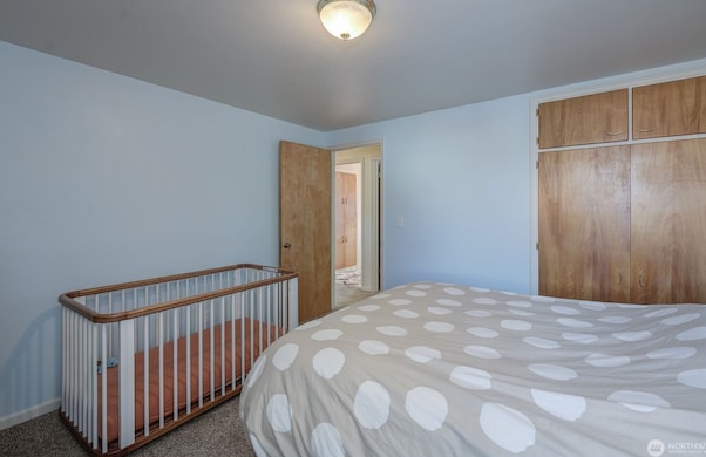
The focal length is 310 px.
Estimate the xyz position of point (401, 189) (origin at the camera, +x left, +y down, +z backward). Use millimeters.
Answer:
(-549, -441, -3452)

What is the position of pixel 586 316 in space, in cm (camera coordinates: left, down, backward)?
(-124, 47, -163)

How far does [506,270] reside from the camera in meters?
2.80

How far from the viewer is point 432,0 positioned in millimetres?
1511

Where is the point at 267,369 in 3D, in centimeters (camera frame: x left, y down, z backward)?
(35, 58, -128)

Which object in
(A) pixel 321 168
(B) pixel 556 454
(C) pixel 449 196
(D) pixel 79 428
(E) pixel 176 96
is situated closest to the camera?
(B) pixel 556 454

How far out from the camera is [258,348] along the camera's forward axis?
8.07ft

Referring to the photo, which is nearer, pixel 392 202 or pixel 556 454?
pixel 556 454

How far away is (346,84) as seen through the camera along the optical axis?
98.9 inches

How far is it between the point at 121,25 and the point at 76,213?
1280mm

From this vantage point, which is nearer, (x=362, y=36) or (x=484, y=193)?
(x=362, y=36)

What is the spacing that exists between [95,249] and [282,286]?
4.40 ft

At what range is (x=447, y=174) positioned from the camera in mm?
3135

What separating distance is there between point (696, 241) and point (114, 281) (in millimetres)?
4166

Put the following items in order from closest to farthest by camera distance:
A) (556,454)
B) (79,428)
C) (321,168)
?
(556,454)
(79,428)
(321,168)

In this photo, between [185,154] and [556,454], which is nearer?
[556,454]

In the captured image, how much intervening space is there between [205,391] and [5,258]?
146 centimetres

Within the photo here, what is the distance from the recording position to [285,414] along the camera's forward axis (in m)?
1.16

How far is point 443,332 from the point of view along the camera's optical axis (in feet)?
4.67

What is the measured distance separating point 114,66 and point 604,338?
3327 mm

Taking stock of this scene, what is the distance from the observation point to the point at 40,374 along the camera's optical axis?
2045 millimetres

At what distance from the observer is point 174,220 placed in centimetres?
267

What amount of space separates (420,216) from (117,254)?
2689mm
